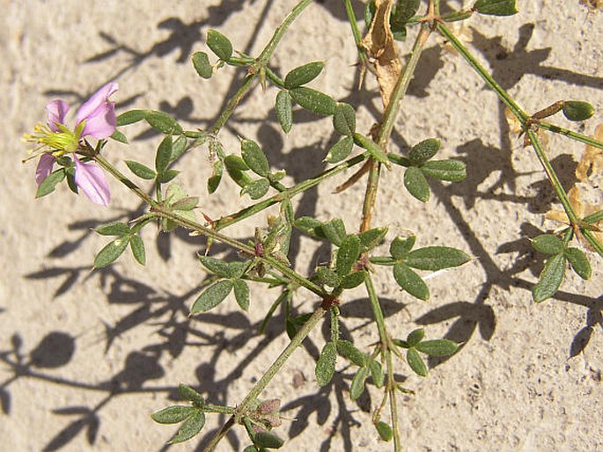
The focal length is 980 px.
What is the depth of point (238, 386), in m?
0.168
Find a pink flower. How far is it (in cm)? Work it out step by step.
Location: (69, 140)
Opposite edges: (76, 184), (100, 88)
Size in the image = √((100 - 76)² + (184 - 88)²) = 99 px
Real size ≈ 1.3 cm
Depth = focal length · real size / size in the image = 980 · 1.3 / 99 = 12.9 cm
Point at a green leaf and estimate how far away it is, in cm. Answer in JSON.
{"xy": [436, 258], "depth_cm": 13.9}
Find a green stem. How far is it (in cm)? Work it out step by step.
Location: (390, 124)
Opposite edges: (360, 229), (423, 25)
Size in the image = √((423 - 360)² + (229 - 25)²) = 214 px
Real size ≈ 3.2 cm
Depth = focal length · real size / size in the image = 980 · 3.2 / 214 = 14.7 cm
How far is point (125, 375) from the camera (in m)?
0.173
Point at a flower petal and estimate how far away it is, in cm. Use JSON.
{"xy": [99, 113], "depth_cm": 13.3}
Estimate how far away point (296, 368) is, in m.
0.167
